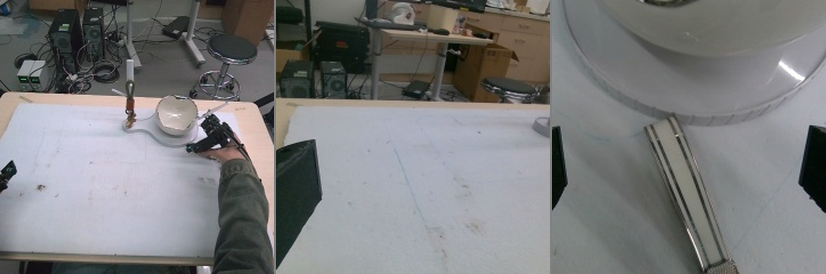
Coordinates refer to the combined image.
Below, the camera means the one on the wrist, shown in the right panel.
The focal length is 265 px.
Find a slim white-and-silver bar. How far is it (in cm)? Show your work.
Pixel: (685, 189)
Endpoints: (676, 205), (706, 193)
Size in the image = √((706 - 676)² + (205 - 193)²) = 32 px
Physical size ≈ 1.5 cm
Depth = focal length × physical size / size in the image = 265 × 1.5 / 32 = 12.4 cm
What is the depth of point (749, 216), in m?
0.138
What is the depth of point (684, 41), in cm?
10.0
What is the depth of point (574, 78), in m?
0.156
